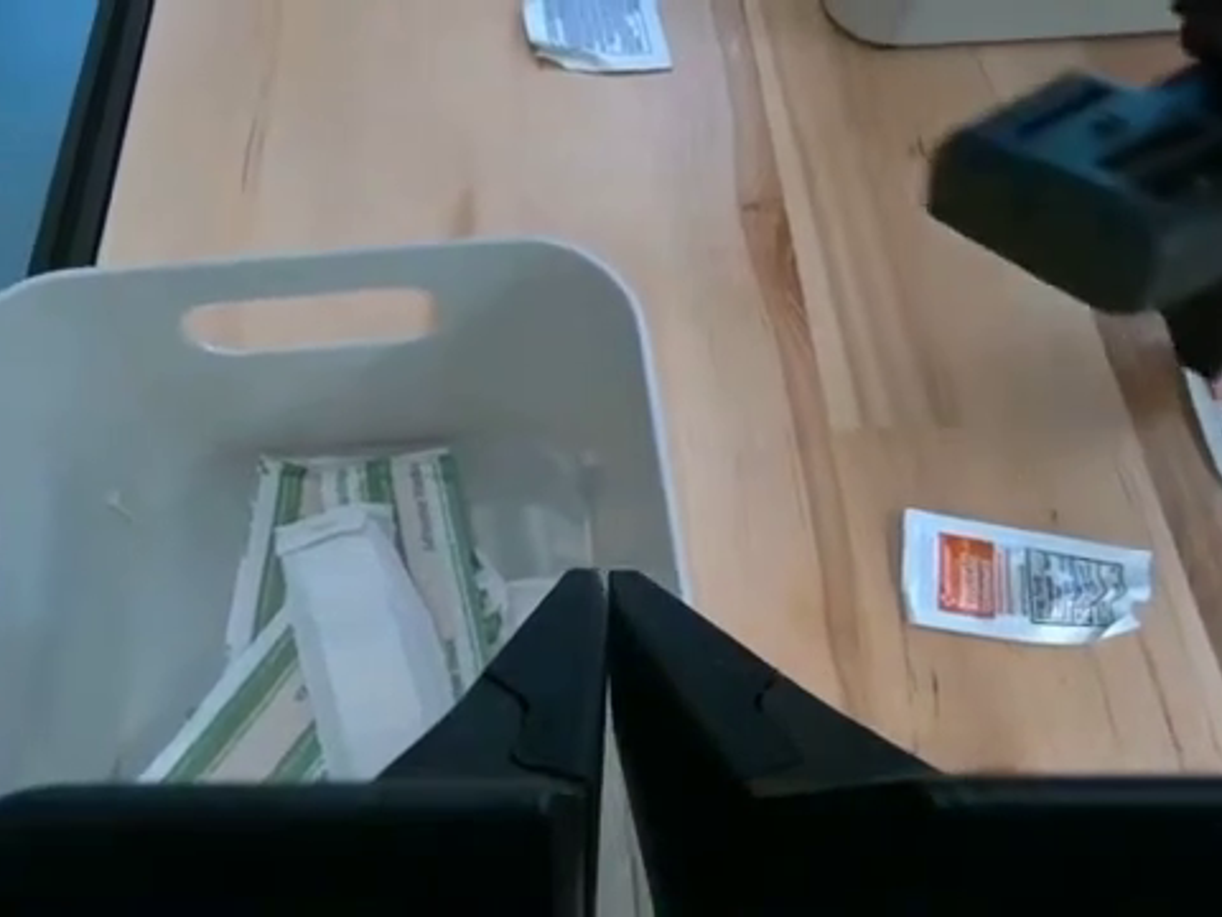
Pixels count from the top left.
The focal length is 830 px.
the red-and-white packet at (1024, 579) tip-to-tip length	6.3 cm.
sensor-to-wooden table at (418, 128) distance	28.9 cm.
true width of the red-and-white packet at (1024, 579)	3.1 cm.
the white bin at (39, 436) camera depth	18.6 cm.
